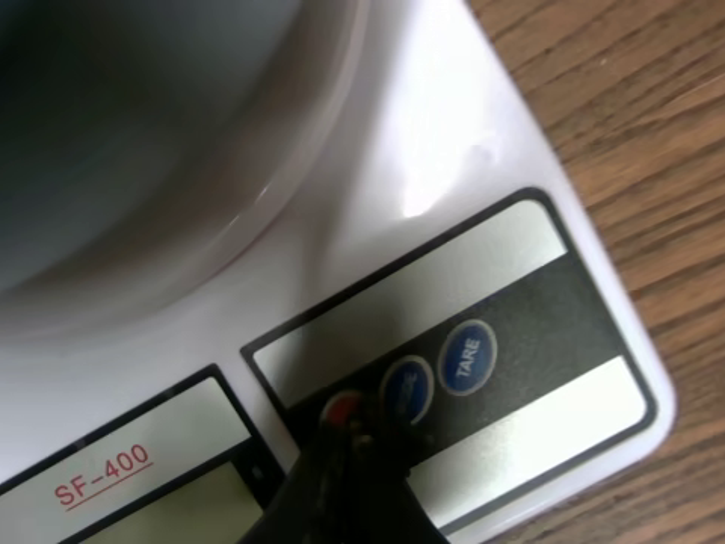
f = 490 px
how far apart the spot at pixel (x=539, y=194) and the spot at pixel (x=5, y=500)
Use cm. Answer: 12.7 centimetres
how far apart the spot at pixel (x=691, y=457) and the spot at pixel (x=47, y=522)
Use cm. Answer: 14.4 centimetres
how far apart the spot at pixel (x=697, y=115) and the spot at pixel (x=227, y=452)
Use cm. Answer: 12.9 centimetres
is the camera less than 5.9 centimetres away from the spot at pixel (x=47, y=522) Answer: no
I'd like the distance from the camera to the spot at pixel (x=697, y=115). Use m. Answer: 0.114 metres
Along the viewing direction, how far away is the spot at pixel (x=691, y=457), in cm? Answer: 11.4 centimetres
